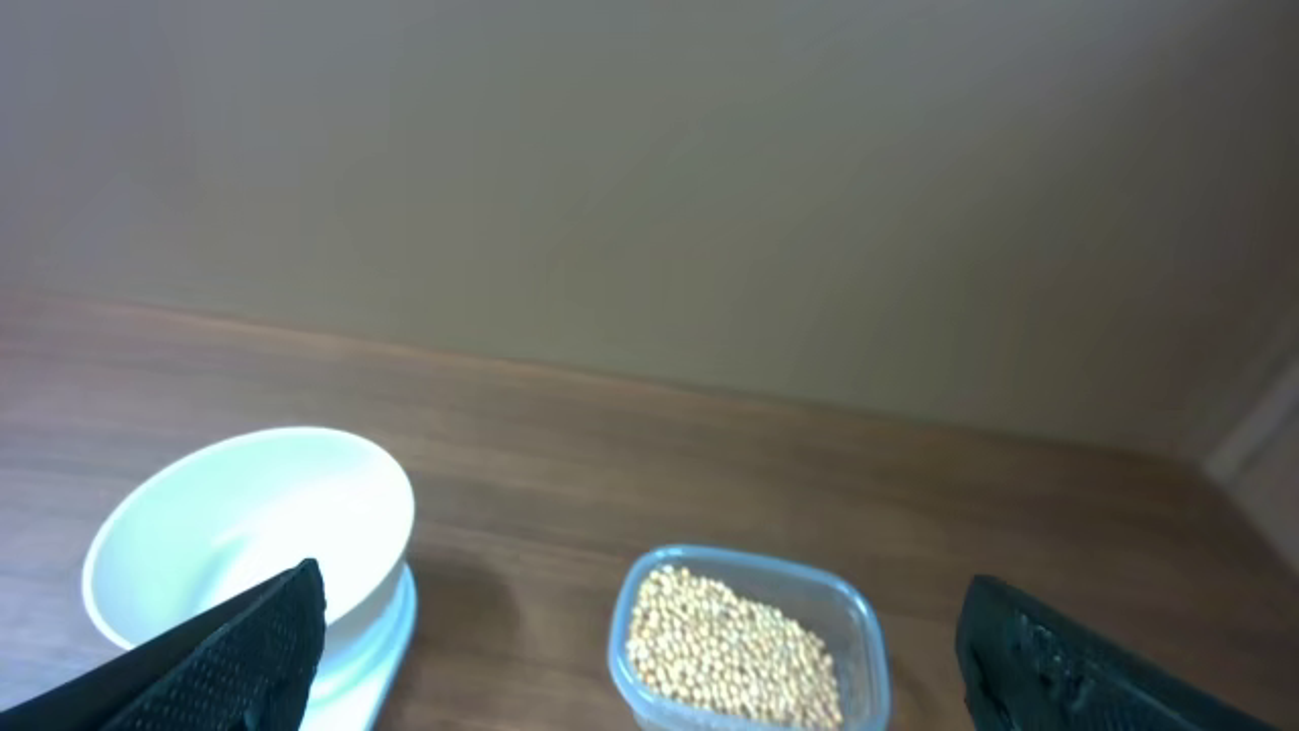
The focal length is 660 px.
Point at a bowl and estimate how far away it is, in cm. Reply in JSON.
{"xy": [281, 496], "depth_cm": 44.8}
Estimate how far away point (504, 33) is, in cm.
52.4
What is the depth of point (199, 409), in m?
0.60
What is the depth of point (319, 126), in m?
0.59
